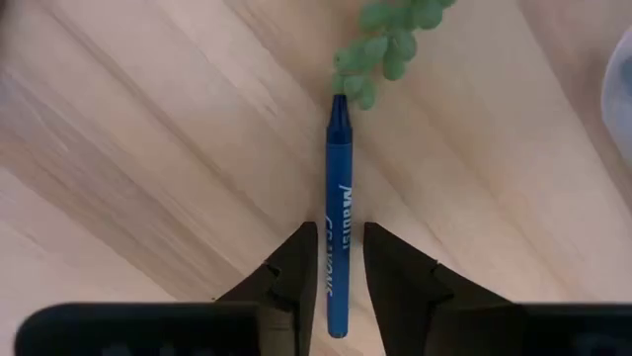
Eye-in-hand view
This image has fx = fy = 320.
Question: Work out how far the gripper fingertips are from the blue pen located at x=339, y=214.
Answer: 1.6 cm

